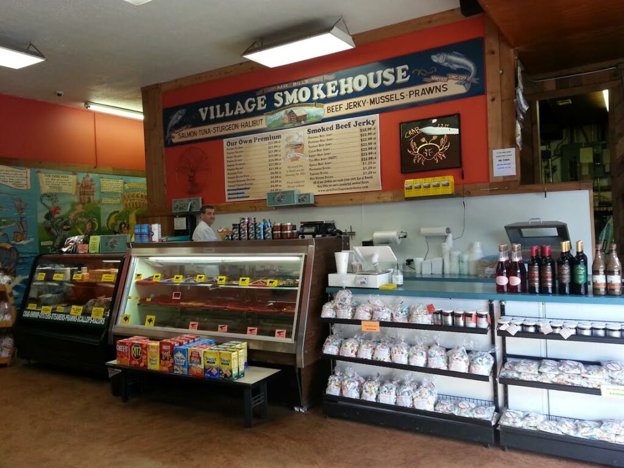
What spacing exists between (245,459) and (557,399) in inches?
82.8

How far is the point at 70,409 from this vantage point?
13.7ft

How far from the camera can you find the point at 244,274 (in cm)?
443

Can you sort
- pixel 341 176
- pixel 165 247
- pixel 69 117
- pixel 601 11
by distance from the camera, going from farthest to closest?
pixel 69 117 → pixel 341 176 → pixel 165 247 → pixel 601 11

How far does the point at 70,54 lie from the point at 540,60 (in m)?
5.52

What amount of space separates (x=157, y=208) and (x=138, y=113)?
2.36 meters

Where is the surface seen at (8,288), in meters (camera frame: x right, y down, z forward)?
(-3.70, 0.66, 5.79)

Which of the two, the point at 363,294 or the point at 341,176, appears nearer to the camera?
the point at 363,294

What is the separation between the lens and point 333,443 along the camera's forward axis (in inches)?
132

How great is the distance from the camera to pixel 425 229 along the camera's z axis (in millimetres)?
4965

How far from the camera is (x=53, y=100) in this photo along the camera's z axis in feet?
25.7

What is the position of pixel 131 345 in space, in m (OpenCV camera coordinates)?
(-1.59, 0.98, 4.19)

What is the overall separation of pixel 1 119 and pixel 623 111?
8.37m

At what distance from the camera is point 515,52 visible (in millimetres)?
4672

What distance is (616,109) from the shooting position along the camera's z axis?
5195 millimetres

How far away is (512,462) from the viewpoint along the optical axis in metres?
2.98

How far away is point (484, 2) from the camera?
11.7 feet

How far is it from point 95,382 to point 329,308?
9.11 ft

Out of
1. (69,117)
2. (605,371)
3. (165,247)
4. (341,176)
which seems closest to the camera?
(605,371)

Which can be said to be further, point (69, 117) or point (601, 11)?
point (69, 117)

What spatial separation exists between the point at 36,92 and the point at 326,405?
6.69m

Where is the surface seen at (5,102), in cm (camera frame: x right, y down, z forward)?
(-473, -203, 732)
